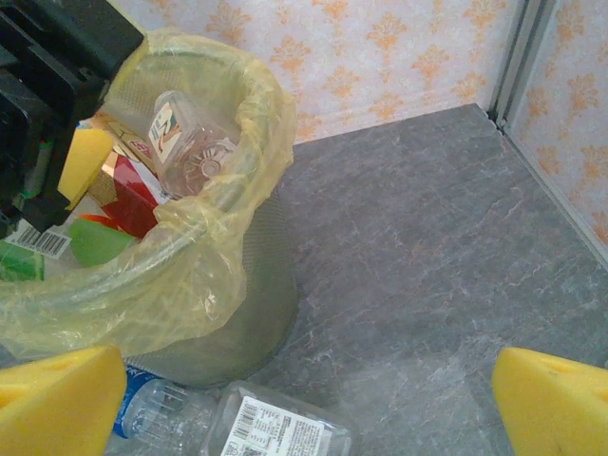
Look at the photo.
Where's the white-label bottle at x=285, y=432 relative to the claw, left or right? Left.
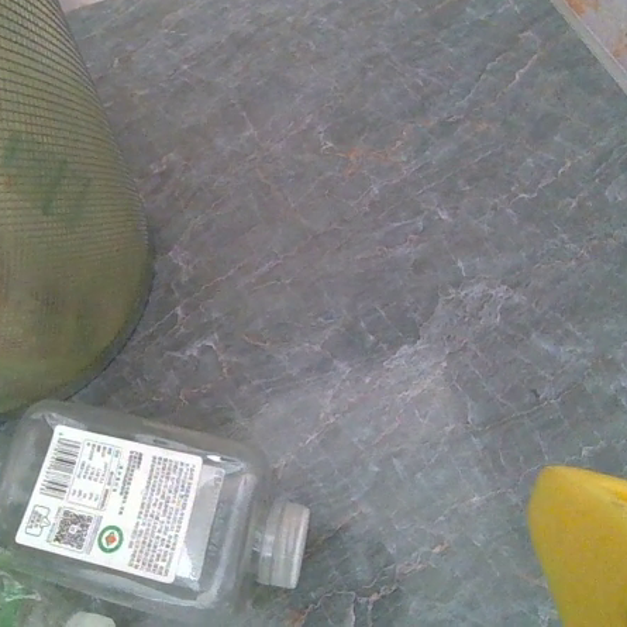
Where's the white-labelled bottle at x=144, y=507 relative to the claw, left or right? Left.
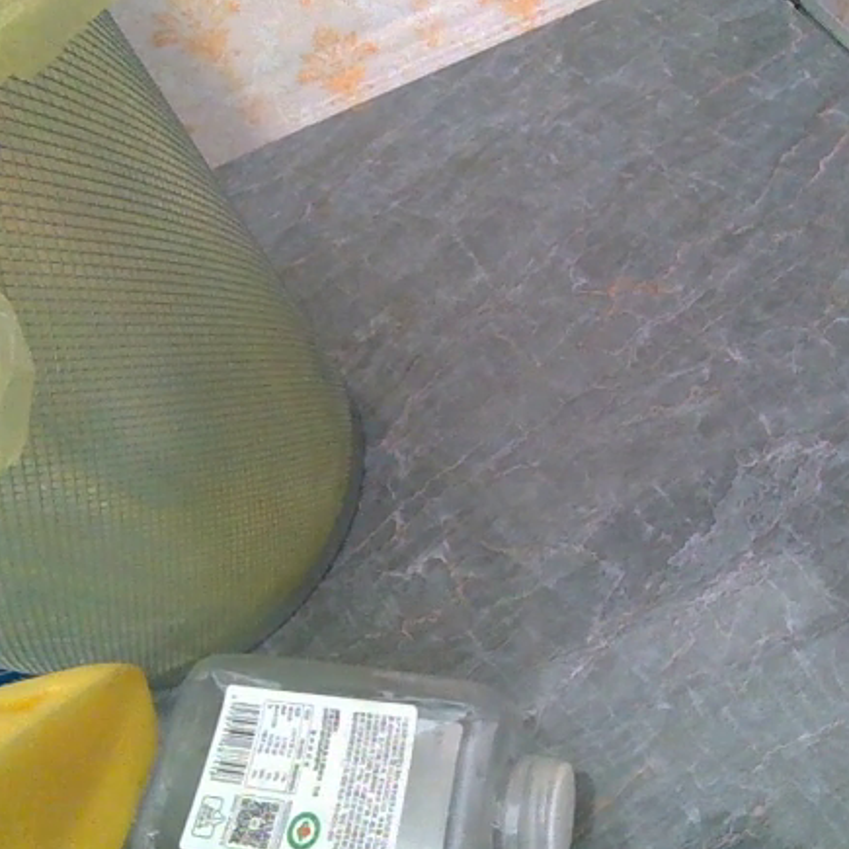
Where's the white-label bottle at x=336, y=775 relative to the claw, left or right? Left.
